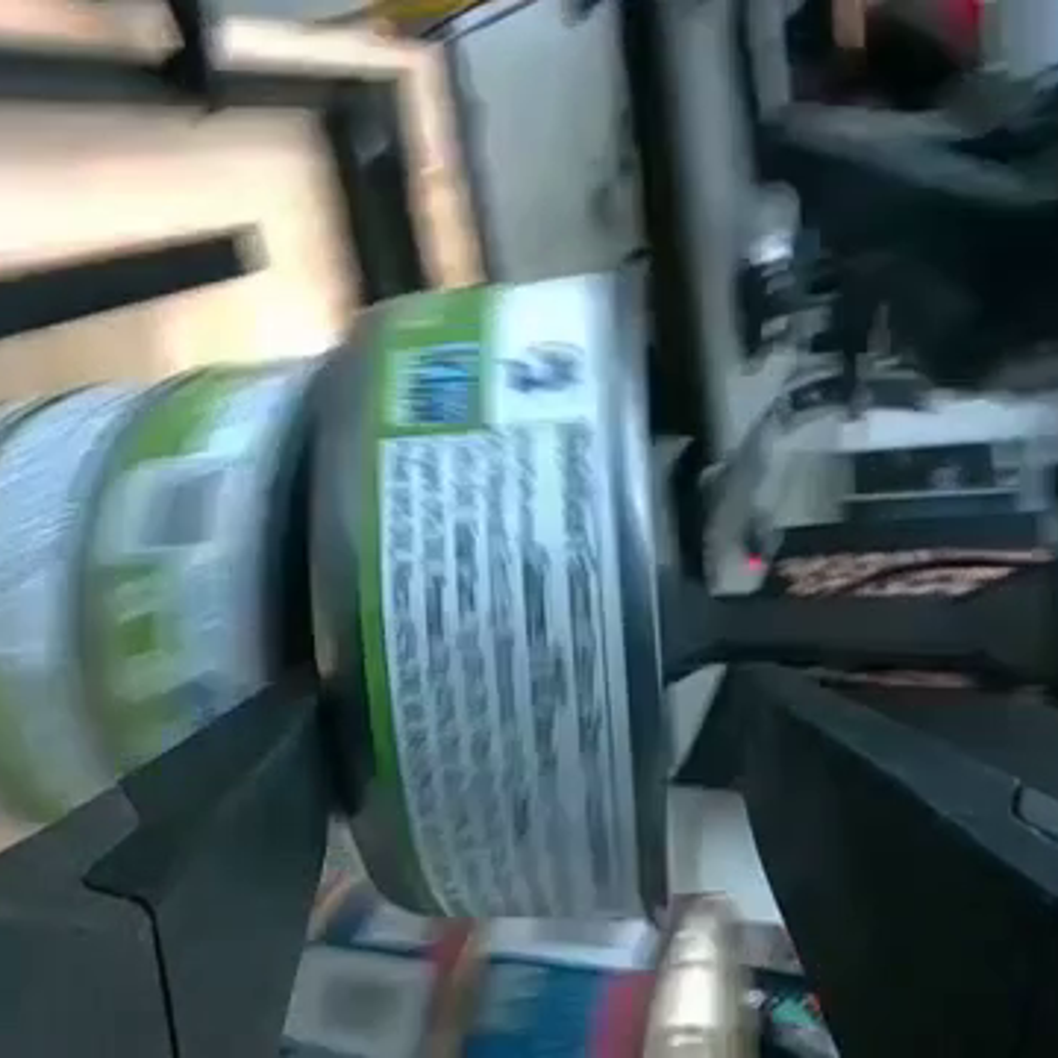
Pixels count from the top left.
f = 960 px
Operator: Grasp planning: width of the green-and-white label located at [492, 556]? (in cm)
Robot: 2.6 centimeters
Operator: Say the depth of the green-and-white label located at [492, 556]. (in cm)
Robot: 9.7 centimeters
